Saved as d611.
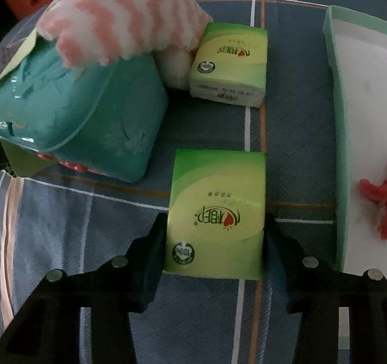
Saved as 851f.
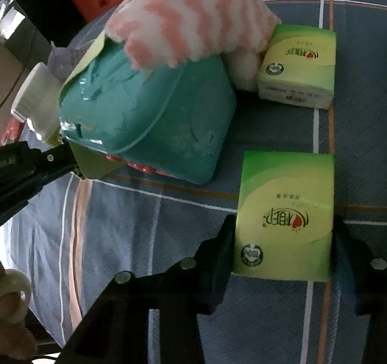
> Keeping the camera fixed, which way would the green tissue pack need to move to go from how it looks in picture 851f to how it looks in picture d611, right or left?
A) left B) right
A
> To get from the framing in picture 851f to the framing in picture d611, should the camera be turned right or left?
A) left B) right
B
